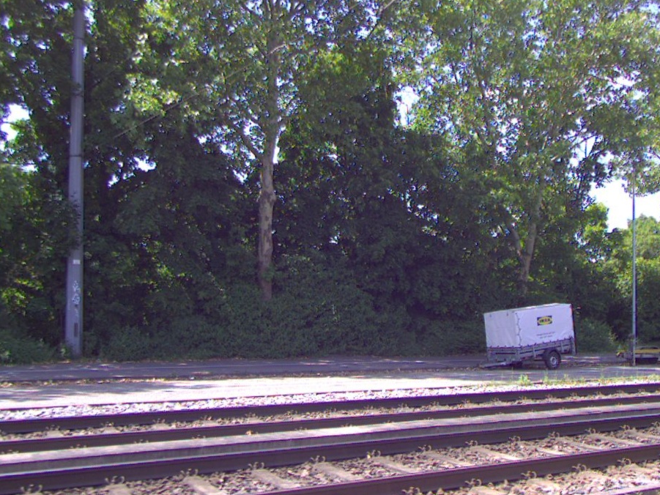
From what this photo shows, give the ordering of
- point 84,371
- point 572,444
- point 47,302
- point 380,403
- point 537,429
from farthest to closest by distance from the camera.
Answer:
1. point 47,302
2. point 84,371
3. point 380,403
4. point 537,429
5. point 572,444

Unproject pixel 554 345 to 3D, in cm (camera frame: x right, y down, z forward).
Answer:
(727, 308, 2321)

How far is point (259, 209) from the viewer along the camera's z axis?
24828mm

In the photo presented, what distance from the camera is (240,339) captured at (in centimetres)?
2314

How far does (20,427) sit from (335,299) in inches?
671

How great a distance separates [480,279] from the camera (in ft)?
97.4

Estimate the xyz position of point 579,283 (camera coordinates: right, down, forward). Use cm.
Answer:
(1232, 173, 3569)

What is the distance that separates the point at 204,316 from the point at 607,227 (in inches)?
995

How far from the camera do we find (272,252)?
88.4ft

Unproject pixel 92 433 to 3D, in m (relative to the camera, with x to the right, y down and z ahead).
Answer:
(-2.55, 1.91, 7.59)

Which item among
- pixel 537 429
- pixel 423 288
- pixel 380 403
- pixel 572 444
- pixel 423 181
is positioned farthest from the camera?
pixel 423 181

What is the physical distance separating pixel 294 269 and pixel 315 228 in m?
2.39

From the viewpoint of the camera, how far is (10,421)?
8534 mm

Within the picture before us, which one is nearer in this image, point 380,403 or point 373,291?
point 380,403

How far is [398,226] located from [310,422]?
18.0 meters

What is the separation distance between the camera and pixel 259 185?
24853mm

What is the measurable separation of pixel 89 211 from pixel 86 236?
2.48 m

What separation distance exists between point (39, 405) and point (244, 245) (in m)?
14.4

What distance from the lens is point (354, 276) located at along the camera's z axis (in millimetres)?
26407

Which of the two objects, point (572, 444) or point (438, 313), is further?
point (438, 313)

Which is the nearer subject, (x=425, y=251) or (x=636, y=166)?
(x=425, y=251)

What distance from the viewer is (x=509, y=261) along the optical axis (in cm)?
3036

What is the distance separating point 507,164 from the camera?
2756 cm
